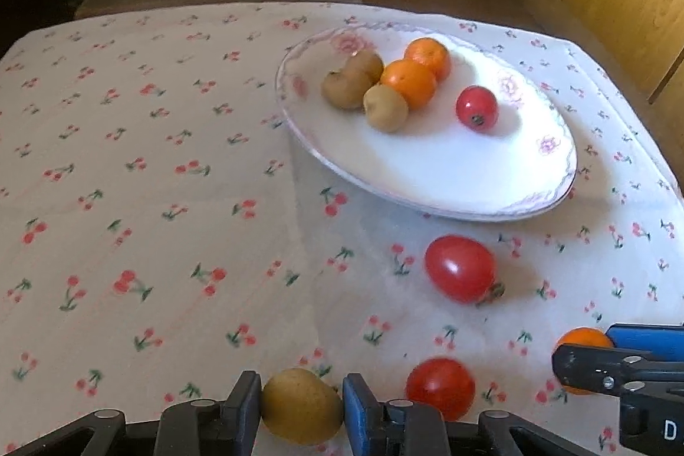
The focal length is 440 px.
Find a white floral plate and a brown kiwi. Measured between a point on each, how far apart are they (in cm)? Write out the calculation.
White floral plate: at (454, 179), depth: about 24.0 cm
Brown kiwi: at (302, 406), depth: about 14.1 cm
Offset in the image plane: about 13.3 cm
Depth offset = 24.0 - 14.1 = 9.9 cm
Total distance = sqrt(offset in the image plane^2 + depth offset^2) = sqrt(13.3^2 + 9.9^2) = 16.6 cm
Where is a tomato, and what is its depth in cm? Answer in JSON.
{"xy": [477, 108], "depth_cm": 24.5}
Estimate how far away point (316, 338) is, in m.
0.192
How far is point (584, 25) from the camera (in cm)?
74.2
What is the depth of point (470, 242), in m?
0.195
